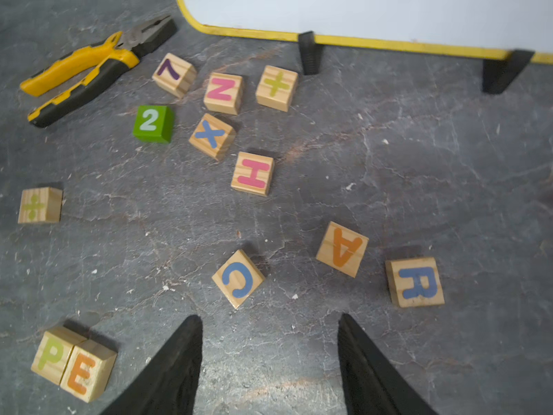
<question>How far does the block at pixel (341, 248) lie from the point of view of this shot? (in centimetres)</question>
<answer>17.7 cm, roughly.</answer>
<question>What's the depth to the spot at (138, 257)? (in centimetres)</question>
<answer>I'd say 20.9 cm.</answer>
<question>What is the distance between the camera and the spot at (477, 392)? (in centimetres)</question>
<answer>Roughly 16.7 cm from the viewpoint.</answer>
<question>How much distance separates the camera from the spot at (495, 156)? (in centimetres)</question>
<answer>Close to 19.0 cm.</answer>
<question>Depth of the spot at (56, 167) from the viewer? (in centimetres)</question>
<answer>Its depth is about 23.5 cm.</answer>
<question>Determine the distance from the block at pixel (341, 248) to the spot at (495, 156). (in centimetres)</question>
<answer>My estimate is 14.4 cm.</answer>
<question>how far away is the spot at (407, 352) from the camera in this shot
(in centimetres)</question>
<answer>I'd estimate 17.5 cm.</answer>
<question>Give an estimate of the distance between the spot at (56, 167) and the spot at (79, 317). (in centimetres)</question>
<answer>About 14.4 cm, straight-line.</answer>
